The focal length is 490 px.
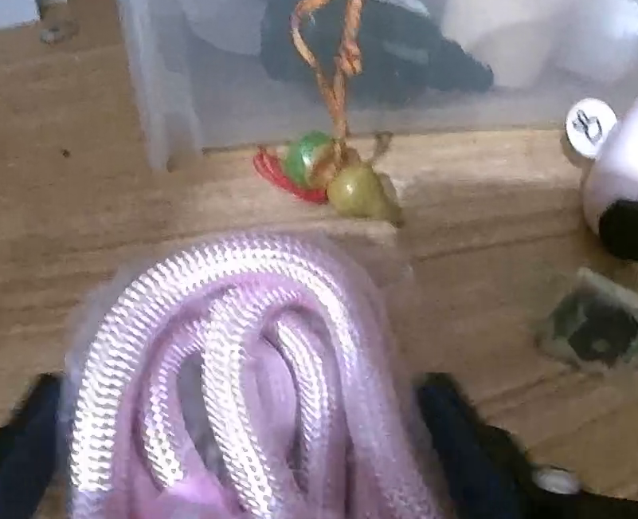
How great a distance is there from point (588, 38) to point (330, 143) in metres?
0.110

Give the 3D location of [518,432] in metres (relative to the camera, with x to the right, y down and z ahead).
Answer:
(0.056, 0.046, 0.121)

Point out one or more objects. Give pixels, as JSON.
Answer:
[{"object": "clear bag", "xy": [253, 477]}]

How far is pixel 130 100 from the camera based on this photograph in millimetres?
173

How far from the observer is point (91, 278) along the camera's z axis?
0.130m

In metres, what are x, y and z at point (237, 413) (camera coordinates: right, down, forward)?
(-0.016, 0.031, 0.095)

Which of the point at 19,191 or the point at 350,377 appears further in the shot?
the point at 19,191

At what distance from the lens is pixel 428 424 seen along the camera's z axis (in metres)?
0.102

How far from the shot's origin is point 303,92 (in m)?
0.147

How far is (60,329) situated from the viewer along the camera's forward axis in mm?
120

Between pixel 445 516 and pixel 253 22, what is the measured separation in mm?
126

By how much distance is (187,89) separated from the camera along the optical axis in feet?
0.431

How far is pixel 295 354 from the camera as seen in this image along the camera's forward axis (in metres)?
0.107

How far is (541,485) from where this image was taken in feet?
0.240

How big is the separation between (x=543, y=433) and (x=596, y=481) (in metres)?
0.024

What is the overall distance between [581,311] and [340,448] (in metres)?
0.076

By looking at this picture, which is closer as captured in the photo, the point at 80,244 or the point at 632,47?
the point at 80,244

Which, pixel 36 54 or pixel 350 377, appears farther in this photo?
pixel 36 54
